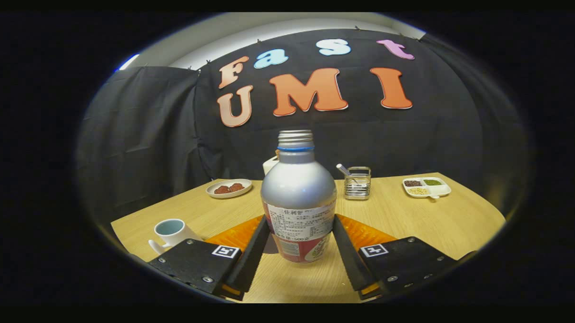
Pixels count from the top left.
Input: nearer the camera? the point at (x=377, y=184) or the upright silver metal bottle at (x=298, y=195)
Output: The upright silver metal bottle at (x=298, y=195)
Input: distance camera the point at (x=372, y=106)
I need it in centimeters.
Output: 59.7 cm
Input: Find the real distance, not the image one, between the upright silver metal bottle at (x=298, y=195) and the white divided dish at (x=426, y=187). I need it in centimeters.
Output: 50.6 cm
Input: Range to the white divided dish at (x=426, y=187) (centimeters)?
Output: 34.6 cm
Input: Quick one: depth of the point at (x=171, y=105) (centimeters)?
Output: 77.0 cm
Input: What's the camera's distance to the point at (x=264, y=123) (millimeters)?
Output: 823 mm
